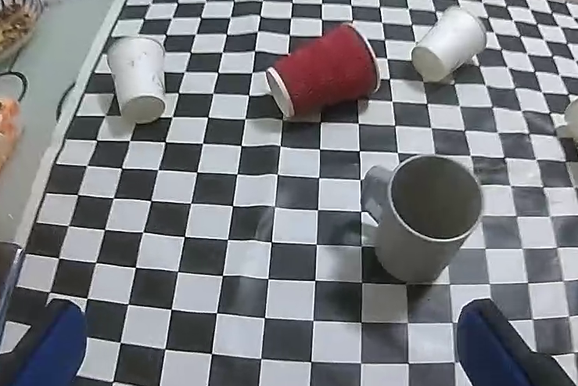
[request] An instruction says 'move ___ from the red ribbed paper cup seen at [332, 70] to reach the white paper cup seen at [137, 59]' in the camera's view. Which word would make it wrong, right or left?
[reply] right
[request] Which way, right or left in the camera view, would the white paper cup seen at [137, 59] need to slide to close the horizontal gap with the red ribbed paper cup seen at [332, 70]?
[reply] right
